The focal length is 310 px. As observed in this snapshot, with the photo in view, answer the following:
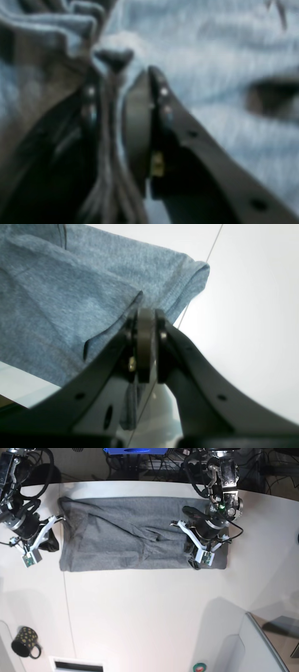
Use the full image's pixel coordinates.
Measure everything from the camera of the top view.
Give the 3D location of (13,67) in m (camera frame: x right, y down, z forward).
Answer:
(-0.063, -0.020, 0.139)

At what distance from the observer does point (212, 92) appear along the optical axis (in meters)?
0.162

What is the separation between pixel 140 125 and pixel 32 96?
0.065m

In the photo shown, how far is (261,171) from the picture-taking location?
0.167m

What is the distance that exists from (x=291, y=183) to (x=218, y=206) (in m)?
0.118

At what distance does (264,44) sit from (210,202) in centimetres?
11.7

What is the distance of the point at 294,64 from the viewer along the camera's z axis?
6.66 inches

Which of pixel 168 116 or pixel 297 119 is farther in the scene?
pixel 297 119

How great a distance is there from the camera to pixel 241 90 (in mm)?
168

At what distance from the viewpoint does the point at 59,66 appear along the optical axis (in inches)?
5.47

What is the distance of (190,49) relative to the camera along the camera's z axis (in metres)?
0.161

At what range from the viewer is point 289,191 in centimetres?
16.9

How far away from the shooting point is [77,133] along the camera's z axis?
91 mm

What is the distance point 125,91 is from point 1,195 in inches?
2.07

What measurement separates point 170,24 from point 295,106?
7.8cm

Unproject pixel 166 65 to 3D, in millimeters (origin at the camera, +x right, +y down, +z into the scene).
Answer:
(8, -23, 155)

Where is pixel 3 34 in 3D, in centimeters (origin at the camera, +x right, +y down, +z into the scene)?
(-6.8, -3.6, 13.7)

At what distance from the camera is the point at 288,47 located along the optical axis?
0.167 meters
